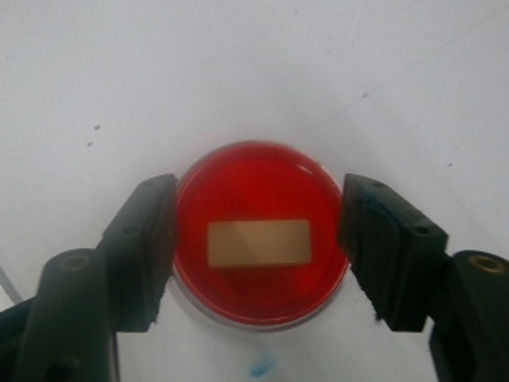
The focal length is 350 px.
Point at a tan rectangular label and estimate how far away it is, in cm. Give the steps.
Location: (260, 242)
Opposite edges: (206, 245), (310, 241)
Size in pixels = √((310 − 206)² + (245 − 241)²) = 104 px
Actual size ≈ 3.6 cm
Distance = focal length × actual size / size in pixels = 350 × 3.6 / 104 = 12.1 cm
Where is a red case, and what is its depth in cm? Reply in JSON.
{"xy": [256, 183], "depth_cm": 15.0}
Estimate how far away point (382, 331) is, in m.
0.146
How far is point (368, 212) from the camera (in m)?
0.091
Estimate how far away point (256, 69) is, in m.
0.178
